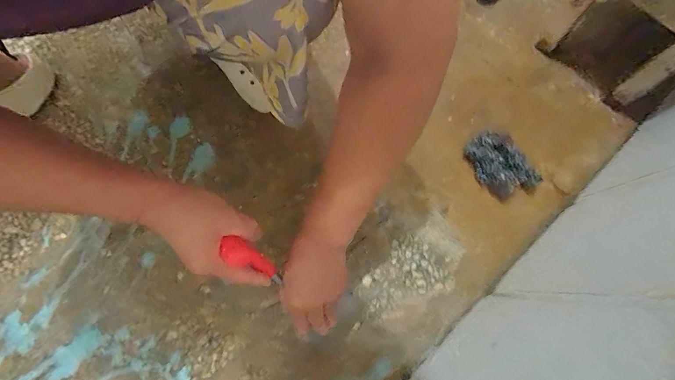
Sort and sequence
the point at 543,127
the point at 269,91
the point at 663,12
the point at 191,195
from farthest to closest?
the point at 543,127
the point at 663,12
the point at 269,91
the point at 191,195

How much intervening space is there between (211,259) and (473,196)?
401mm

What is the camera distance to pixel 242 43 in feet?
0.866

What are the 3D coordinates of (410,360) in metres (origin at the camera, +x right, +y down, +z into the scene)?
(0.101, 0.236, 0.450)

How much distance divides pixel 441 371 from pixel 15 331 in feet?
1.943

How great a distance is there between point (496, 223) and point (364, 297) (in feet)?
0.773

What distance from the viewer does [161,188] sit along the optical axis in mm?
297

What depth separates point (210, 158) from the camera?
0.544 m

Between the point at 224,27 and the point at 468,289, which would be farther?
the point at 468,289

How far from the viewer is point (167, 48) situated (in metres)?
0.590

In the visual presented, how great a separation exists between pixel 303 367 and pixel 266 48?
40.2 centimetres

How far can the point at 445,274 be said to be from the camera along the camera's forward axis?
1.584 ft

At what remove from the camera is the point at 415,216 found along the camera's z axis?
513 mm

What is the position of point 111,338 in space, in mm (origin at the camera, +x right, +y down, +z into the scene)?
(-314, 206, 452)

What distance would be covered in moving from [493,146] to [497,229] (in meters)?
0.130

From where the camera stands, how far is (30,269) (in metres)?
0.475

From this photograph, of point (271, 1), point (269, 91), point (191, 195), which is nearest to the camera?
point (271, 1)

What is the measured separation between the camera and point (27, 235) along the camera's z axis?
487 mm

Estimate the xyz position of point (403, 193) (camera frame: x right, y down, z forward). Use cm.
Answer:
(10.5, 0.5, 52.2)

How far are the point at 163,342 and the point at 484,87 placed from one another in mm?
662

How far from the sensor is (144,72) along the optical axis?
580 mm

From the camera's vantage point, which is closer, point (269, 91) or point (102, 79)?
point (269, 91)
